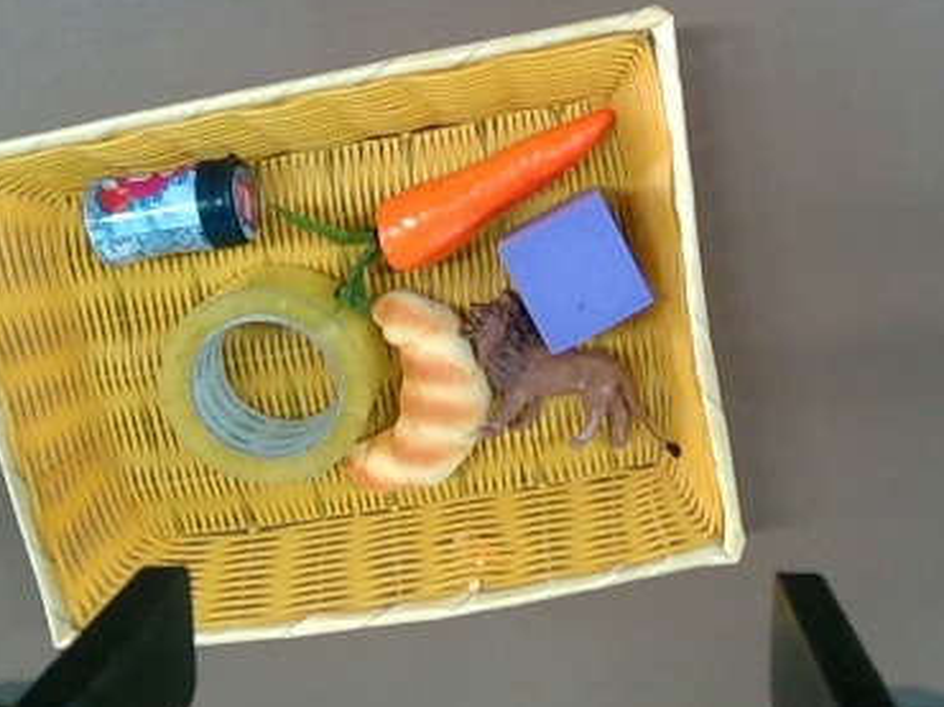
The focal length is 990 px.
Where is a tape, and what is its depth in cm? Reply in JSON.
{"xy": [253, 447], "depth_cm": 54.1}
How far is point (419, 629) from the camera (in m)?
0.602
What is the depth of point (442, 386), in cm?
53.9
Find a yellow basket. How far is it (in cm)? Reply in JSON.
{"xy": [537, 519], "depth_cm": 56.6}
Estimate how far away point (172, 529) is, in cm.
59.6
